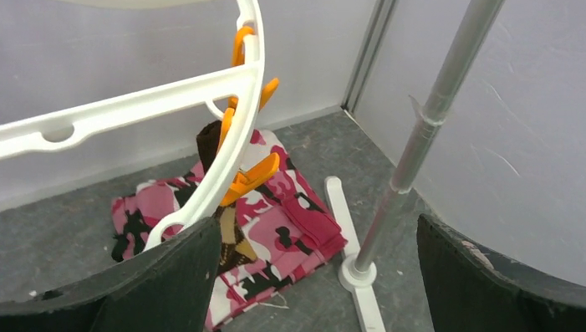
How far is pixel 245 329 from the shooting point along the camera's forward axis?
50.7 centimetres

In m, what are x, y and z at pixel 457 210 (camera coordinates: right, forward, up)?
(0.325, 0.685, -0.087)

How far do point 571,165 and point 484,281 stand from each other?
535 millimetres

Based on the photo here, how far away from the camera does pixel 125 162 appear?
0.66 m

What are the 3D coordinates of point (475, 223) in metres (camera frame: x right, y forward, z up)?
(0.347, 0.658, -0.110)

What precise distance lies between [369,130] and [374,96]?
7.8 centimetres

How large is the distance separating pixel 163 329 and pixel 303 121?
71.6 centimetres

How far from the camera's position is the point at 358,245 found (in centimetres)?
59.8

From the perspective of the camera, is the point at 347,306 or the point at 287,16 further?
the point at 287,16

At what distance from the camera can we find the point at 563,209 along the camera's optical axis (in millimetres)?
510

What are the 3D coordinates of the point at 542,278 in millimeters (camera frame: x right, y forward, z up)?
(58, 78, -26)

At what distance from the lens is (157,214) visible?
0.54 metres

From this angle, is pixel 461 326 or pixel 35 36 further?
pixel 35 36

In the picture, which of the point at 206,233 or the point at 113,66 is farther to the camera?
the point at 113,66

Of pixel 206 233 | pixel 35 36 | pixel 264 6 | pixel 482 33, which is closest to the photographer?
pixel 206 233

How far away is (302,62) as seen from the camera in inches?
27.80

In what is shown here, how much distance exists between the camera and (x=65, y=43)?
0.48m

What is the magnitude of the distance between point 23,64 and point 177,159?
26.8cm

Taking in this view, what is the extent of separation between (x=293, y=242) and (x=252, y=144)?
0.20 m

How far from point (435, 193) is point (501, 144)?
0.612ft

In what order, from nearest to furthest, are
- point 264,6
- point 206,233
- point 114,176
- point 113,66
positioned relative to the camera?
point 206,233, point 113,66, point 264,6, point 114,176

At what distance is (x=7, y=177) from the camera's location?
0.57m

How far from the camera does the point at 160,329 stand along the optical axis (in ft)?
0.31
